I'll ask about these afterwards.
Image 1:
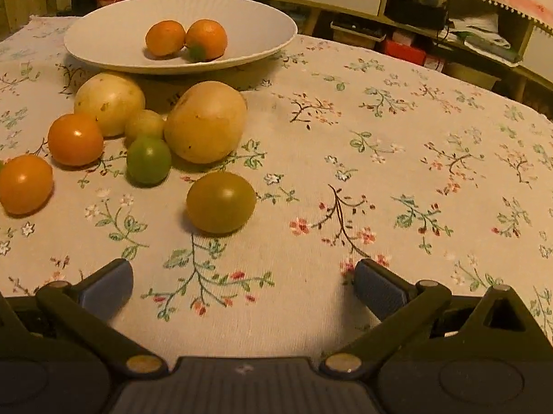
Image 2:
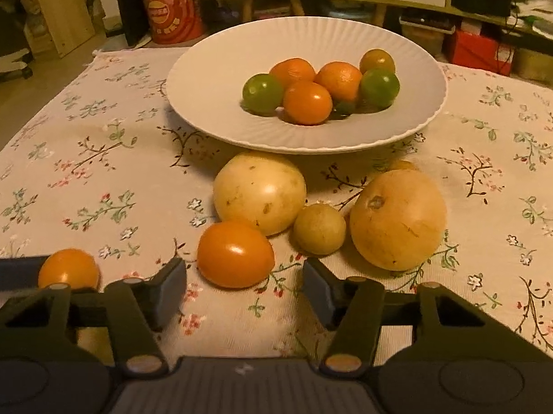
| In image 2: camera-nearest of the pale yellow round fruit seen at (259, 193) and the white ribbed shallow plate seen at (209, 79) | pale yellow round fruit |
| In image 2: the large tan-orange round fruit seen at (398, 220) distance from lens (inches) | 5 |
